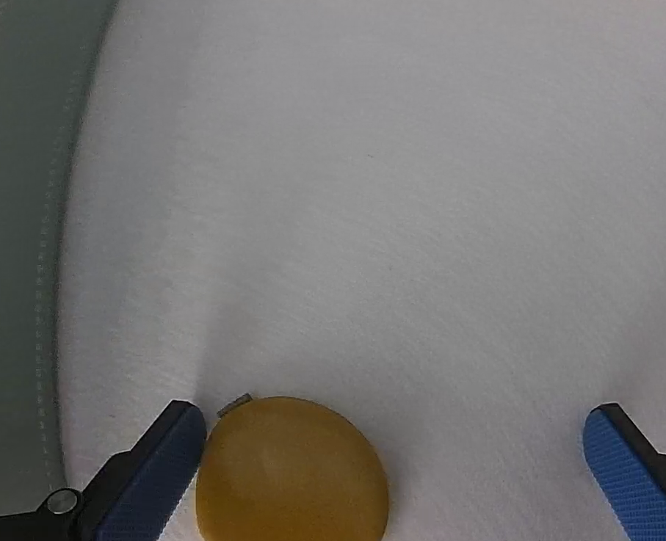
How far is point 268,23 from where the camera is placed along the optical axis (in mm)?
149

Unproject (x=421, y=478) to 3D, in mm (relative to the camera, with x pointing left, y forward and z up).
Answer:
(-24, 118, -60)

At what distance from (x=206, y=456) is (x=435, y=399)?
66mm

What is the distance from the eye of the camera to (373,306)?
0.422 ft

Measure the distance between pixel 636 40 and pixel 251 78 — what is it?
0.513ft

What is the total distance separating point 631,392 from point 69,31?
9.63 inches

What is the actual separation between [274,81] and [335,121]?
27mm

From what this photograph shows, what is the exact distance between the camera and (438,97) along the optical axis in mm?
138

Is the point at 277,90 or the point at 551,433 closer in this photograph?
the point at 551,433

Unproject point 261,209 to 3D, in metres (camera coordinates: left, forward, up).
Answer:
(0.022, 0.136, 0.018)

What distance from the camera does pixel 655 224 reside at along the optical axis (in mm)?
129

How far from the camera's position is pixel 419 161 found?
13.4 centimetres

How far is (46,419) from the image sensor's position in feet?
0.425

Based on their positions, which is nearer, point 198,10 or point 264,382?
point 264,382

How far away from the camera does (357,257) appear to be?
0.429 feet

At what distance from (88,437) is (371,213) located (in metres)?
0.119

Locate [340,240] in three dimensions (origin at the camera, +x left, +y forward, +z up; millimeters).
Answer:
(-2, 132, 9)

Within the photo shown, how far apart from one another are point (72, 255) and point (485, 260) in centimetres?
13.9

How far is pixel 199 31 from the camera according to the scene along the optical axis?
15.3cm

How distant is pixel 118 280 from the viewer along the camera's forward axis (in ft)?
0.449
